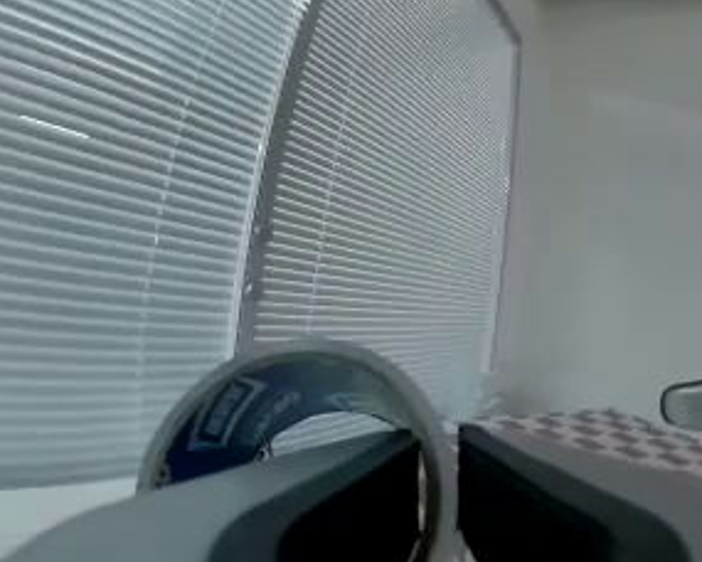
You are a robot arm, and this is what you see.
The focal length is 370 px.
Quick one: depth of the point at column 676, row 366 (inches)?
38.9

From the camera, how far is the point at column 597, row 62 (inches)?
48.5

Identify the one closer to the camera: the point at column 555, row 65 or the point at column 690, row 186.
point at column 690, row 186

how much farther is the point at column 567, row 343 compared to the point at column 250, row 331
(in inches)
24.2

How far would I have to move to get from the point at column 676, row 366 to the point at column 690, row 186 in a straight line (inches)?
26.8

Say the depth of the point at column 274, row 316. (in inches)
27.0

